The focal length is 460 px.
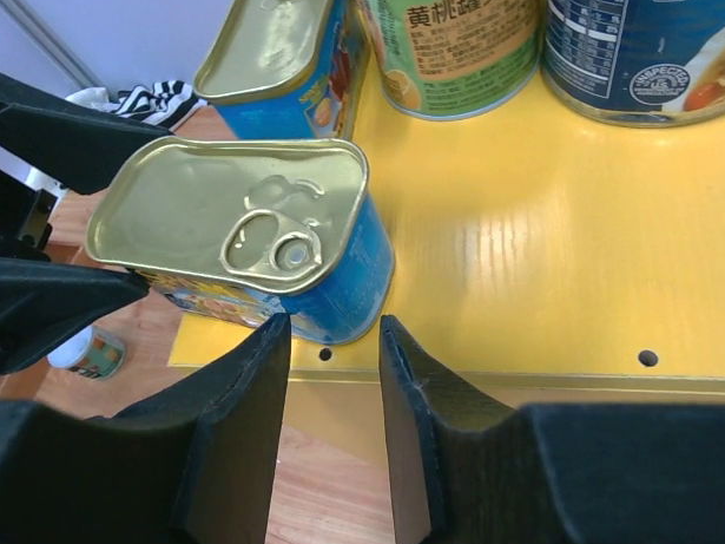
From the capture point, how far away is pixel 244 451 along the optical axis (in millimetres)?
87

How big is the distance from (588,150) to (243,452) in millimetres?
161

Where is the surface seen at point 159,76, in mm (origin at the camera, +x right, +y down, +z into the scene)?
(-404, -390, 894)

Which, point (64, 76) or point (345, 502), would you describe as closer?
point (345, 502)

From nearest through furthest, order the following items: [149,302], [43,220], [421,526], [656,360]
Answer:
[421,526] → [656,360] → [43,220] → [149,302]

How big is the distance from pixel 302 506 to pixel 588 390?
1.365 ft

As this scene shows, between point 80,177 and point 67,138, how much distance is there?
25mm

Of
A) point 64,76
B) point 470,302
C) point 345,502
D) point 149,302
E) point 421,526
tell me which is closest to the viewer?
point 421,526

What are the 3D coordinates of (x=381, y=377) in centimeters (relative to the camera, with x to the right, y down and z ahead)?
(0.5, 2.9, 13.0)

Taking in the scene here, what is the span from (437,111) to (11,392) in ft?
2.351

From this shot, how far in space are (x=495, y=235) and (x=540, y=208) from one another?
1.9 cm

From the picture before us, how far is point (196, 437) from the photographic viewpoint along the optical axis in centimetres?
6.1

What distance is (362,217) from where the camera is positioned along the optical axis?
5.24 inches

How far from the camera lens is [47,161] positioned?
0.208 meters

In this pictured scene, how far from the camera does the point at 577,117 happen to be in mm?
184

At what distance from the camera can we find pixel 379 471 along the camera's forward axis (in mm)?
474

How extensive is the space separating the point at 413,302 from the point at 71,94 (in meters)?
1.026

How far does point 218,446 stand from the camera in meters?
0.071

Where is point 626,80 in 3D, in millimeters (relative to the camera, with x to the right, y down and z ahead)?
(91, -66, 157)

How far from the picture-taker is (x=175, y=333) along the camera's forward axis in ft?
2.081

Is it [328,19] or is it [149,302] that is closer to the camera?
[328,19]

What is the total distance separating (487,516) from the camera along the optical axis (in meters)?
0.044

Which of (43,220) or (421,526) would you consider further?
(43,220)
